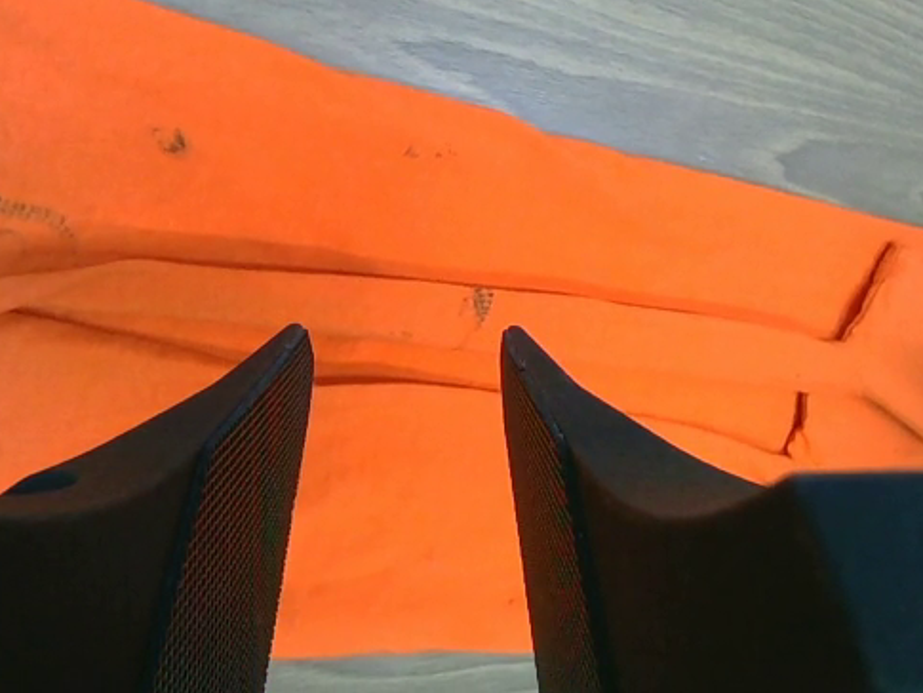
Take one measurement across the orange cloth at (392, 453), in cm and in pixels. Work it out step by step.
True size ≈ 20.4 cm
Edges: (334, 654), (491, 113)
Apparent size = √((491 − 334)² + (654 − 113)²) = 563 px
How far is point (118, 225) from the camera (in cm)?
22.4
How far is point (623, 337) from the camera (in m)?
0.31
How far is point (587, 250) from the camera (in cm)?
29.9
